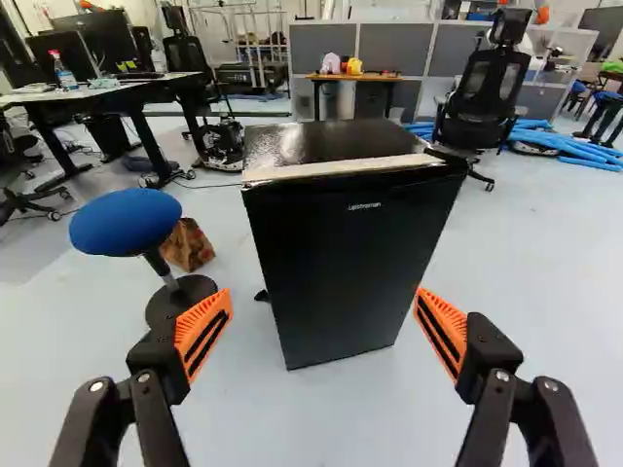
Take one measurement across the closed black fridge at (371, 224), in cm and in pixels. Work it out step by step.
Physical size ≈ 44.3 cm
Endpoints: (257, 252), (452, 206)
Apparent size = √((452 − 257)² + (252 − 206)²) = 200 px
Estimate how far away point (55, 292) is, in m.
1.200
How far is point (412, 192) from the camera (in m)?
0.474
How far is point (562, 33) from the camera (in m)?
2.364
